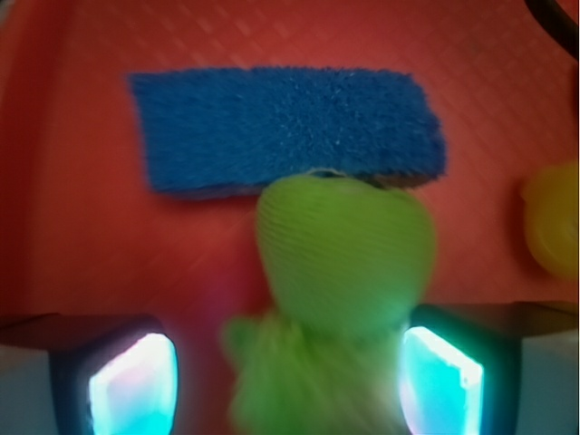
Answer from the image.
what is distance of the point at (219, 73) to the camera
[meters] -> About 0.070 m.
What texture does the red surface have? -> A raised, woven-looking pattern
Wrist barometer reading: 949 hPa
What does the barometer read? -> The wrist barometer reads 949 hPa.
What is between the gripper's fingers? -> A fuzzy green object
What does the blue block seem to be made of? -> Sponge or fuzzy foam
